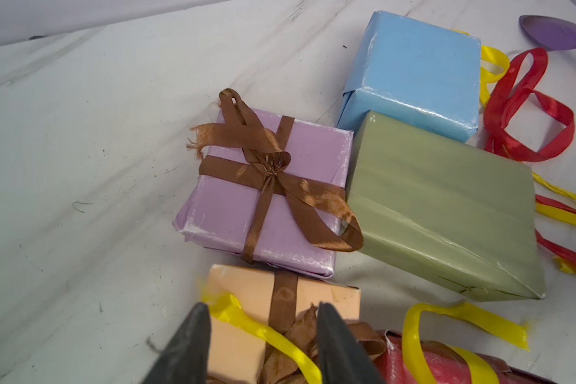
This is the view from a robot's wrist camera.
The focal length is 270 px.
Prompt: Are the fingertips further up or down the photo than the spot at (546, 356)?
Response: In the photo, the fingertips appear further up.

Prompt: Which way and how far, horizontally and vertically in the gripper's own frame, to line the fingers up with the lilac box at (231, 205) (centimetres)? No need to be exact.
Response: Aligning the claw with the lilac box at (231, 205) in the gripper's frame takes 3 cm to the left and 4 cm down.

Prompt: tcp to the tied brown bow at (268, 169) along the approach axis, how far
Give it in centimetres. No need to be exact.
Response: Approx. 15 cm.

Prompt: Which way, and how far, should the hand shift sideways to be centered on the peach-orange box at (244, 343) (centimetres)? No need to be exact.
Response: Roughly 2 cm to the left.

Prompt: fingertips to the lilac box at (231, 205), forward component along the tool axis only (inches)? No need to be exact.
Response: Roughly 5 in ahead of the tips.

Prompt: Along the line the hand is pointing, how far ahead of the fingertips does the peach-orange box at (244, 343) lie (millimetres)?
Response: 62 mm along the approach axis.

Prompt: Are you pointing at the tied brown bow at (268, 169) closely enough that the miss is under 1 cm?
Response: No.

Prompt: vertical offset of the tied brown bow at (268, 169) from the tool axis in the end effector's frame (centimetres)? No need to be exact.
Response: The up/down offset of the tied brown bow at (268, 169) from the tool axis, in the gripper's own frame, is 2 cm down.

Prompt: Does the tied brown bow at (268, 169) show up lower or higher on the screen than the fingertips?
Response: The tied brown bow at (268, 169) is higher in the photo.

